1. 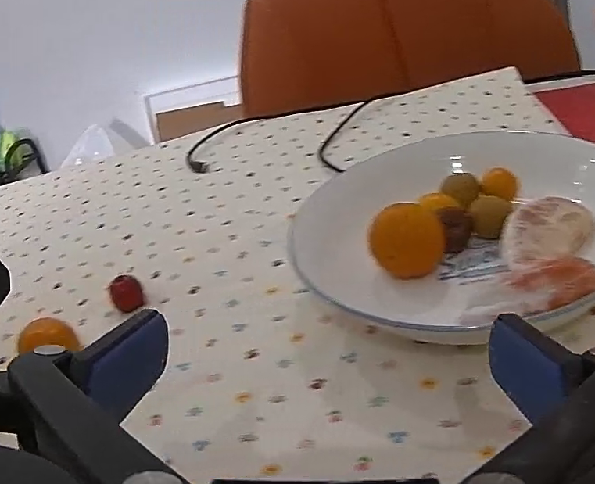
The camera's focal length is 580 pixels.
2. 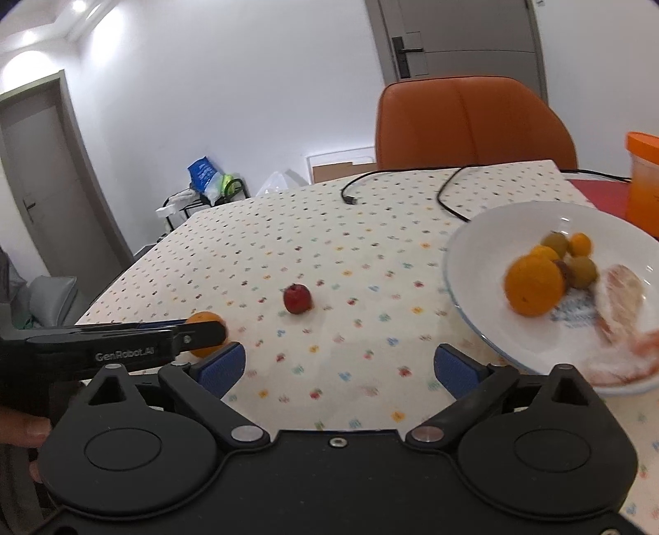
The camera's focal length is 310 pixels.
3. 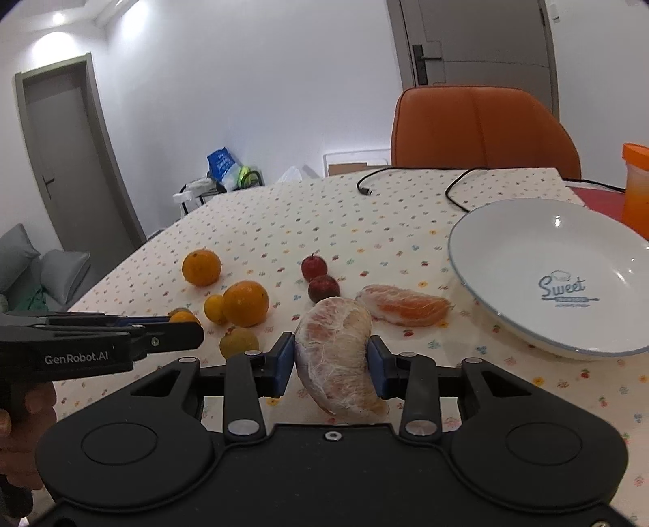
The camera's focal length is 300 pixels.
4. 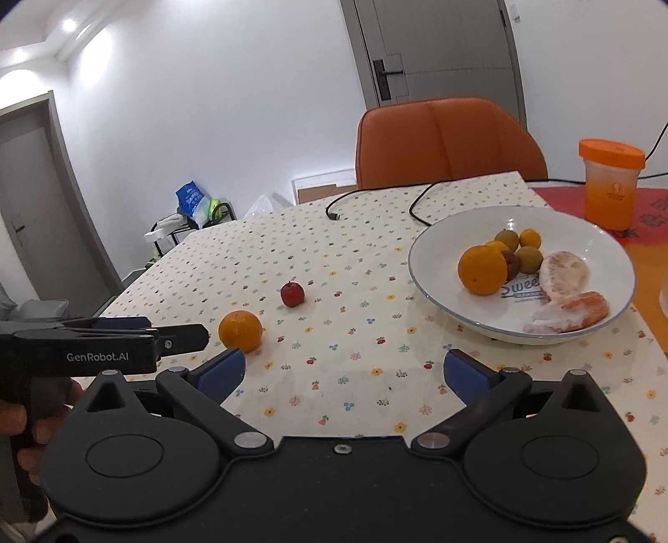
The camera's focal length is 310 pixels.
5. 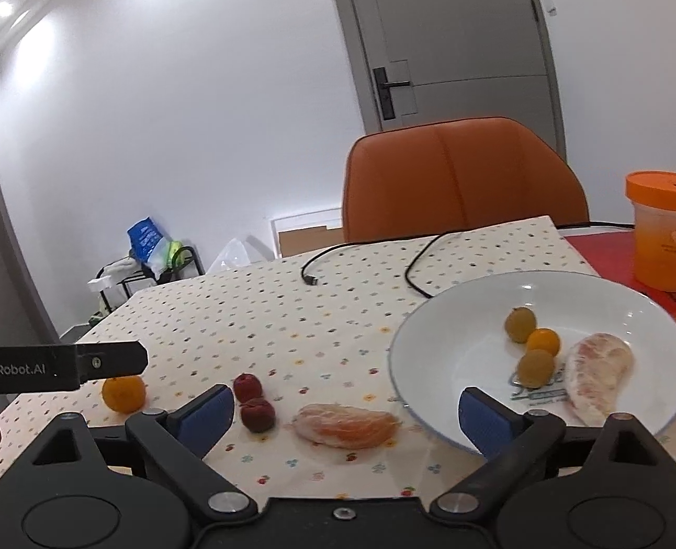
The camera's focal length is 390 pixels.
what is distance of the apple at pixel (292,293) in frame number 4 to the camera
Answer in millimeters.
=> 308 millimeters
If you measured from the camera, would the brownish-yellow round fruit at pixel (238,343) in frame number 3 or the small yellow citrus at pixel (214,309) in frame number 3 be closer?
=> The brownish-yellow round fruit
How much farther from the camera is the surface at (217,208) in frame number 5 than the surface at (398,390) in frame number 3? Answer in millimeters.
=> 1813 millimeters
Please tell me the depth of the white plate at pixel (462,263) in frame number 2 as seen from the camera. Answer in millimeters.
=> 209 millimeters
